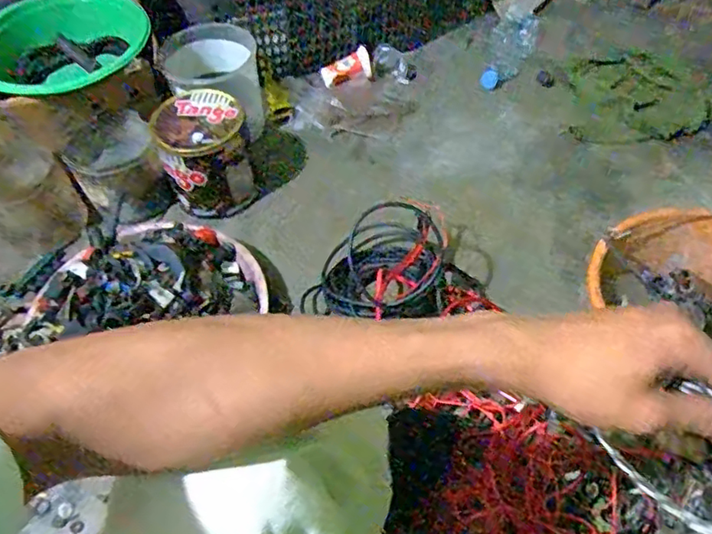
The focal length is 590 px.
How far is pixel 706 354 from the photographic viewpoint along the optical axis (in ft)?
0.930

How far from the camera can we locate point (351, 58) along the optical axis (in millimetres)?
1149

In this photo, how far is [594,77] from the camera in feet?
3.737

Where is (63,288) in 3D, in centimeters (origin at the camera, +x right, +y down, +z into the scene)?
(-40.5, 2.9, 81.3)

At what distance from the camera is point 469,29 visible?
50.40 inches

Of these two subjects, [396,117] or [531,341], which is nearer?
[531,341]

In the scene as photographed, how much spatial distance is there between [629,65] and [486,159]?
13.03 inches

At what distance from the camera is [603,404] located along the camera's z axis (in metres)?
0.289

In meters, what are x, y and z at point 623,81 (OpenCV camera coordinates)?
(0.512, -0.355, 1.124)

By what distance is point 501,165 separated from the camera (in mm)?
1124

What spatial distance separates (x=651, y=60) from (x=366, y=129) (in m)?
0.560

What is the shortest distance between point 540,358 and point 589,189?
871mm

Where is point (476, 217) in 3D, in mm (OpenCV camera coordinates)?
(222, -91, 1079)

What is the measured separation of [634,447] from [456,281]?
0.319 m

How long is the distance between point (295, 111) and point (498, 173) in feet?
1.338

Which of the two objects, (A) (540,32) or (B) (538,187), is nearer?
(B) (538,187)

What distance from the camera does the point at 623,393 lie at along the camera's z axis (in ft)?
0.941

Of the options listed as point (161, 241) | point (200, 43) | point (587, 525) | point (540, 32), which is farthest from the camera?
point (540, 32)

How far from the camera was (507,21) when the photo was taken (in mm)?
1287

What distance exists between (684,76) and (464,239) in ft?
1.851

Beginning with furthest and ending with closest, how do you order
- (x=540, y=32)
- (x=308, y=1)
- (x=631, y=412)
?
1. (x=540, y=32)
2. (x=308, y=1)
3. (x=631, y=412)

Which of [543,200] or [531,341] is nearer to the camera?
[531,341]

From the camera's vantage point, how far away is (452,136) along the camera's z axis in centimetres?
115.9
